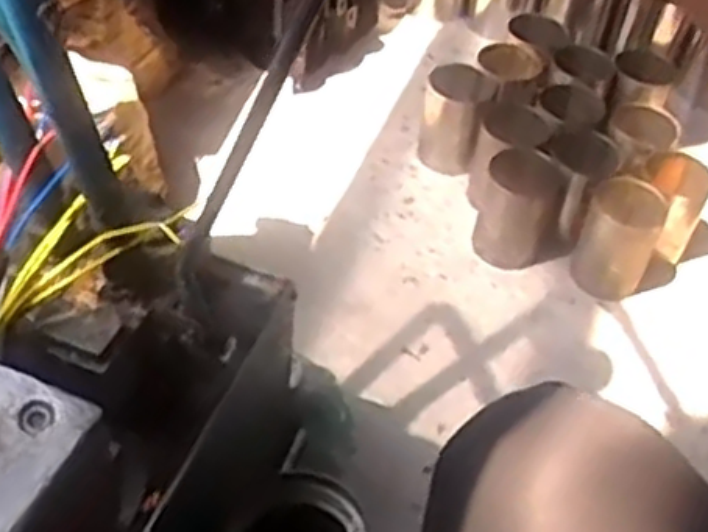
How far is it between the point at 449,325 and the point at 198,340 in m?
0.530

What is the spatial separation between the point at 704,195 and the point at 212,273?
0.714 m

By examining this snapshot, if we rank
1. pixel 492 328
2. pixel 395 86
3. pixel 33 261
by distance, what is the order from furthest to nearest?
pixel 395 86, pixel 492 328, pixel 33 261

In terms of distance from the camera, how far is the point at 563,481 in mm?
494

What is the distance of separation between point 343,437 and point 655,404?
381mm

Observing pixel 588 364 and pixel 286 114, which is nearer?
pixel 588 364

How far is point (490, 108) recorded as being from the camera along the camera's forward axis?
127.0cm

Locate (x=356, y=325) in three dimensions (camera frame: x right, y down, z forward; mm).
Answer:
(3, 72, 1201)

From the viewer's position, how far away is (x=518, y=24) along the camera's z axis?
1.495 metres

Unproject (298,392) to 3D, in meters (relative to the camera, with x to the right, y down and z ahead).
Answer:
(-0.059, 0.136, 1.070)

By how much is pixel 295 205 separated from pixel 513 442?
3.330ft

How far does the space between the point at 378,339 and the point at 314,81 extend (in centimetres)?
54.5

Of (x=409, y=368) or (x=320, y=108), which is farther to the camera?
(x=320, y=108)

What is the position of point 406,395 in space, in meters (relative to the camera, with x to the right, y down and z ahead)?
(0.060, 0.147, 1.129)

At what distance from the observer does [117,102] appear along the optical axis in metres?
1.188

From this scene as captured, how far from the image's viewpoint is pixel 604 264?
1.279 meters

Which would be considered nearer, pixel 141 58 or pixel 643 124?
pixel 643 124

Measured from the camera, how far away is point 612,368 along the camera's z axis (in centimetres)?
118.6

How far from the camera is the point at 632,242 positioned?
1.230 m

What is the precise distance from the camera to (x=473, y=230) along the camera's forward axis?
4.298 ft

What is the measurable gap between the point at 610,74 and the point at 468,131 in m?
0.223

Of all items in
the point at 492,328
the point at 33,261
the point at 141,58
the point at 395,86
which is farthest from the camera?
the point at 395,86

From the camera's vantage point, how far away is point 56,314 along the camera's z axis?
27.99 inches
